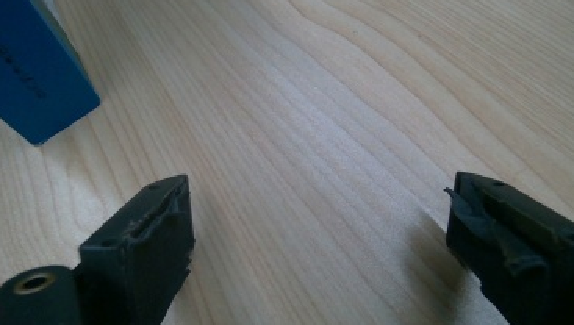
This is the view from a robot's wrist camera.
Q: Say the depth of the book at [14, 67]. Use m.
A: 0.102 meters, roughly.
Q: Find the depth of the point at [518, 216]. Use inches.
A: Roughly 2.6 inches from the viewpoint.
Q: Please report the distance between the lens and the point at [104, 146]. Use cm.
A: It's 12.1 centimeters away.
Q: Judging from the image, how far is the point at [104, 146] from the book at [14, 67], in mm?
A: roughly 34 millimeters
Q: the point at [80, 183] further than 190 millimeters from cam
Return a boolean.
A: false
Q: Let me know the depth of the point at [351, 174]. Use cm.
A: It's 11.5 centimeters away.
